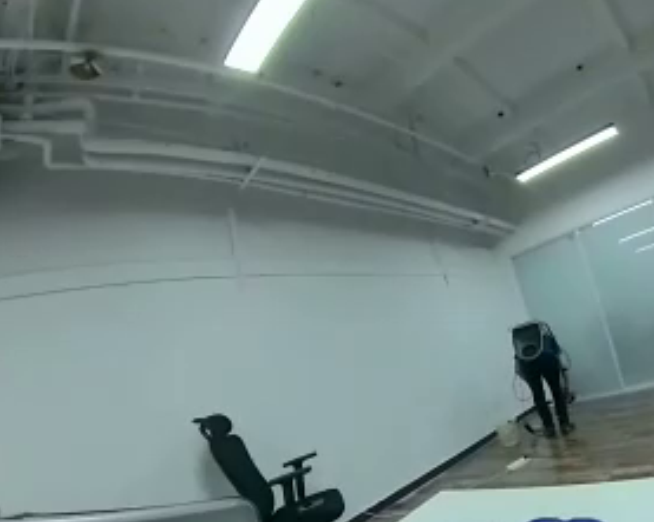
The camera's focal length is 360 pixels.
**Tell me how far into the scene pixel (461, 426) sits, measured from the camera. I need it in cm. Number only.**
322.3

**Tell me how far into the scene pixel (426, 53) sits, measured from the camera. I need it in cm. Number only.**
313.4

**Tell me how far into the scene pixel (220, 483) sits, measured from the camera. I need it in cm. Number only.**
216.6

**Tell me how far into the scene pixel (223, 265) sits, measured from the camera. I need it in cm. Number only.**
293.1

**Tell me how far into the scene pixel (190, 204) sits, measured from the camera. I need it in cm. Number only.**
302.3

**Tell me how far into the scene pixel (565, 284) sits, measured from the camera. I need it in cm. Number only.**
394.2

